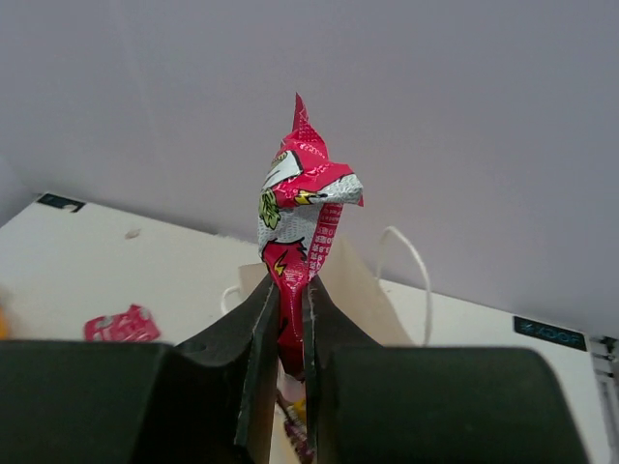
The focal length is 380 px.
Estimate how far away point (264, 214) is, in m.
0.12
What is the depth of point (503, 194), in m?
0.50
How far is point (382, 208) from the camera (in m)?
0.58
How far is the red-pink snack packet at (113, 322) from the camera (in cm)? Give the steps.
True span ~ 11.0 cm
Opposite edges: (86, 322), (154, 322)
Apparent span = 154 - 86 = 68 px
Distance = focal length * true span / apparent span = 380 * 11.0 / 68 = 61.5 cm
